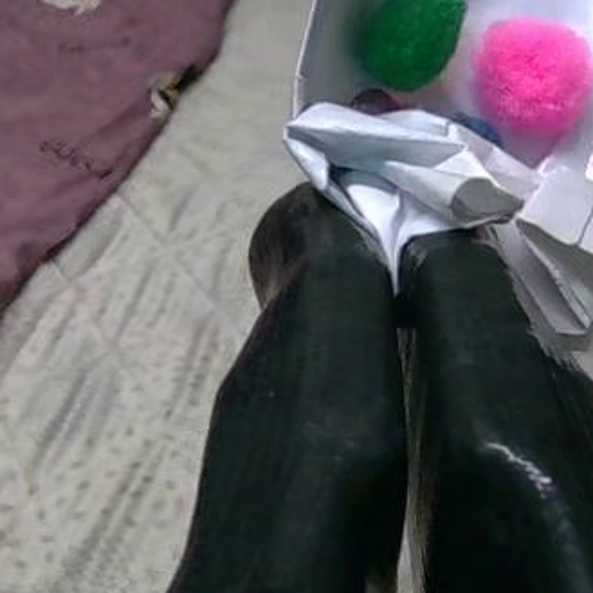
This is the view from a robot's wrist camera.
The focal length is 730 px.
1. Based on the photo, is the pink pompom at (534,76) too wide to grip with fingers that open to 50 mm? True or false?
False.
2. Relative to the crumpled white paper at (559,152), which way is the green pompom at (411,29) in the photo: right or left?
Left.
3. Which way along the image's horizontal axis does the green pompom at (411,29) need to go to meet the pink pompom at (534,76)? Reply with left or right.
Right.
